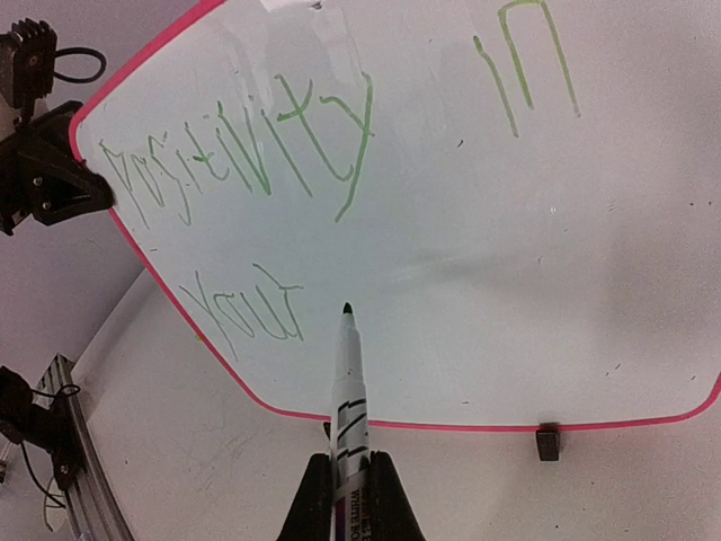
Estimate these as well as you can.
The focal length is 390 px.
**Compute the depth of the marker @ 348,383 in camera coordinates.**
114 mm

**Pixel 28,248 closer than pixel 232,191?**
Nope

**Is pixel 318,486 at less than 150 mm from the camera?**
Yep

**What distance is pixel 604,329 from the camera at?**
154 mm

